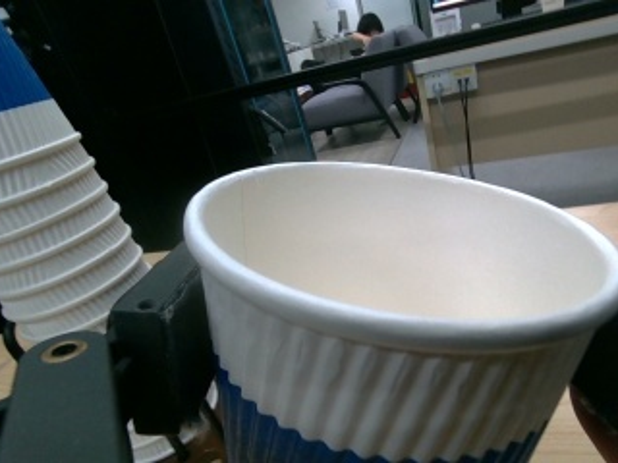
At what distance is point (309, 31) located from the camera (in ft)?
14.50

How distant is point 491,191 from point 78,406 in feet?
0.33

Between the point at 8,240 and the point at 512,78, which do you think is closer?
the point at 8,240

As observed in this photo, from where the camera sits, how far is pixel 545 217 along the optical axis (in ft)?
0.30

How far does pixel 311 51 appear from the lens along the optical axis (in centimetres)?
424.8

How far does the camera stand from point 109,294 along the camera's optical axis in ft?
0.80

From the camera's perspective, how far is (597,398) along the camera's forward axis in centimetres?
7.2

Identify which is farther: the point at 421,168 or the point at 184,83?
the point at 421,168

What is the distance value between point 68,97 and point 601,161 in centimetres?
220.7

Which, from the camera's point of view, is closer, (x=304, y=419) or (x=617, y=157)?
(x=304, y=419)

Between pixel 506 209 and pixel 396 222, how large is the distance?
3.3cm

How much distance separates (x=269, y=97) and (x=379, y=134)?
6.282 ft

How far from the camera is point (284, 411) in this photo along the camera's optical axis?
61mm

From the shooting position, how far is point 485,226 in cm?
11.0

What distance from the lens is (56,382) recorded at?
61 mm

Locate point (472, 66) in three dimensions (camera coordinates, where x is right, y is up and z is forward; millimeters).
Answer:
(533, 539, 1319)

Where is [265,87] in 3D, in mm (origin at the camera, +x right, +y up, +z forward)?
(-120, 409, 1207)
